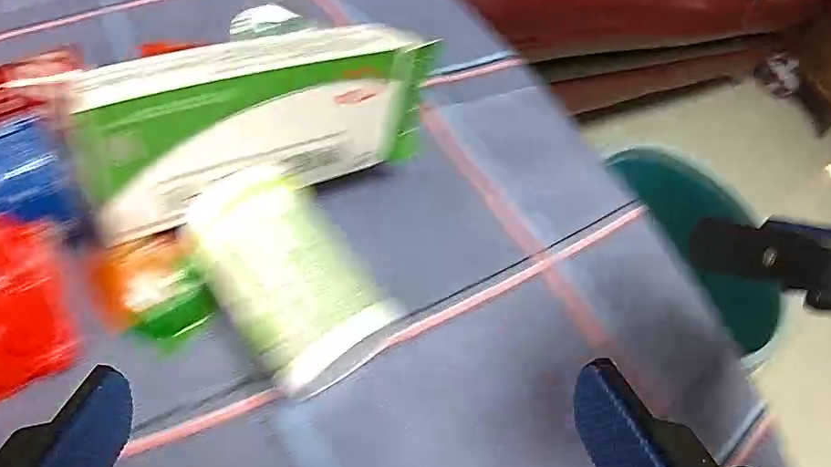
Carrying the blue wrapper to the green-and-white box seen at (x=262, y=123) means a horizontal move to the right in the frame.
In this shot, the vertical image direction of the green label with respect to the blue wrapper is down.
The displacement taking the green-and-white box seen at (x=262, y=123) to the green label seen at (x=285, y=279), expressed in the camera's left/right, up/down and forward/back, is 0.012 metres to the right, 0.062 metres down and 0.020 metres back.
